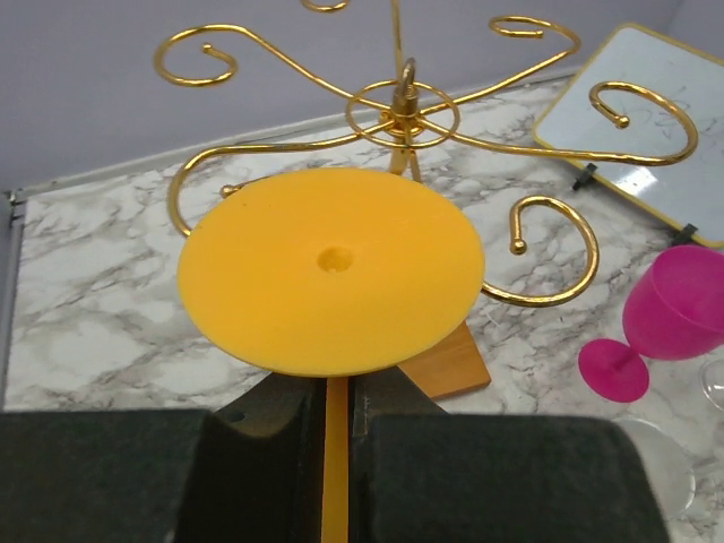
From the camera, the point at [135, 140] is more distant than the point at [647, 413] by 21 cm.
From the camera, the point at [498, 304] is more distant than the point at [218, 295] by 43 cm.
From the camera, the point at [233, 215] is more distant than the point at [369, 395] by 3 cm.
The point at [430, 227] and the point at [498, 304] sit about 44 cm from each other.
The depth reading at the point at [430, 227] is 11 cm.
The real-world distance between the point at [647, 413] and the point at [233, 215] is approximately 50 cm.
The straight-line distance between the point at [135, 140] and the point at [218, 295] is 68 cm.
